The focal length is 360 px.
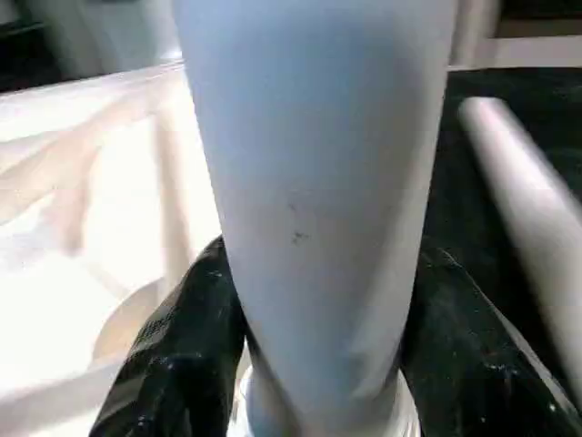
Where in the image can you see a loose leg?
[517,182]

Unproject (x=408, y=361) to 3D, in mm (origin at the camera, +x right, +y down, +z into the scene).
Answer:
(25, 29, 76)

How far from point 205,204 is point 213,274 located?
0.529 ft

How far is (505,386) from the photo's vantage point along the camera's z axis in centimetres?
5.2

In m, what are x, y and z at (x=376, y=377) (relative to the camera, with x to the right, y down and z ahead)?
(0.017, 0.031, 0.073)

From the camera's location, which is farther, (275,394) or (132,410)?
(275,394)

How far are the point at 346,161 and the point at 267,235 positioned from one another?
0.055ft

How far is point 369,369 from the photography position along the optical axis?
0.07m

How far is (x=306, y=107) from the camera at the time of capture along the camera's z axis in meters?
0.04

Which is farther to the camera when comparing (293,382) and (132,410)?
(293,382)

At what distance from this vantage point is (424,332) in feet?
0.23

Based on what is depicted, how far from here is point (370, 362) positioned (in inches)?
2.75

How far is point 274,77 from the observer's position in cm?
4.3

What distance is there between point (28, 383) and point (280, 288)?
14.6 cm

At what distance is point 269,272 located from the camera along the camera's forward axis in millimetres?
60

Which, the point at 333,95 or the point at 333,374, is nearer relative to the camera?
the point at 333,95

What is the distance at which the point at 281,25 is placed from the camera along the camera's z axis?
4.0 cm
